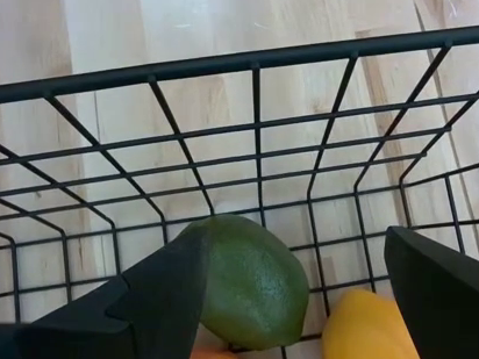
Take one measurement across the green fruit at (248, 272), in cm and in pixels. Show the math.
Physical size ≈ 6.2 cm
Edges: (238, 216), (263, 348)
Size in the image = √((263 − 238)² + (348 − 216)²) = 134 px
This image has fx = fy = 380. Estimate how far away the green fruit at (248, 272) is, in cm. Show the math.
Distance = focal length × physical size / size in the image = 380 × 6.2 / 134 = 17.6 cm
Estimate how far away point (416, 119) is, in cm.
23.3
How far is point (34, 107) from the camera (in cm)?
22.5
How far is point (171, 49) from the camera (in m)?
0.233
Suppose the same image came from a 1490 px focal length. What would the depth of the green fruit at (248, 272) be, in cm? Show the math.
Distance = focal length × physical size / size in the image = 1490 × 6.2 / 134 = 68.9 cm
